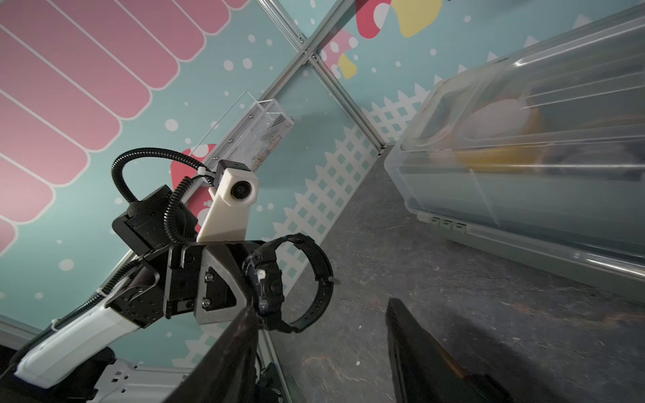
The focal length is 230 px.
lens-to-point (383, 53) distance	60.8 cm
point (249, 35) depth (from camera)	69.1 cm
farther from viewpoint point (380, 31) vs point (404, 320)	Point (380, 31)
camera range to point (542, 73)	25.4 cm
